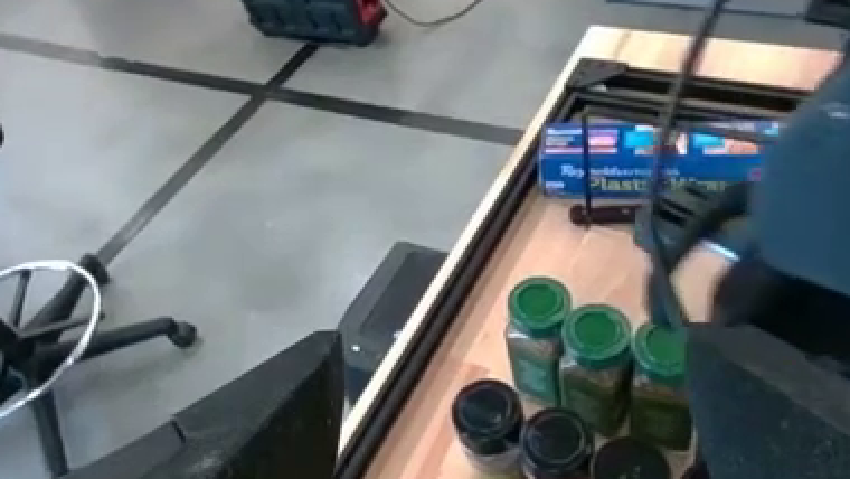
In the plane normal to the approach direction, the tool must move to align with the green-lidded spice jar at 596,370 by 88 mm to the right and 189 mm down.
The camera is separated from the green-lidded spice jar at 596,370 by 470 mm.
